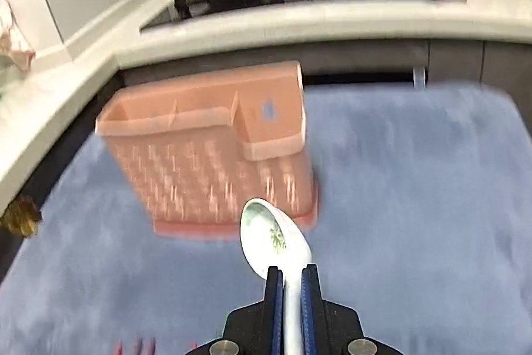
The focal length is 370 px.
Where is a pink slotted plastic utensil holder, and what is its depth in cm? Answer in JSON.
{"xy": [208, 158], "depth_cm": 29.9}
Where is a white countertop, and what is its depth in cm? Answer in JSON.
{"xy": [14, 146], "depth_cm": 49.4}
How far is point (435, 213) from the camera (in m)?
0.352
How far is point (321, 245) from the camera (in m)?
0.349
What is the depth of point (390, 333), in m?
0.276
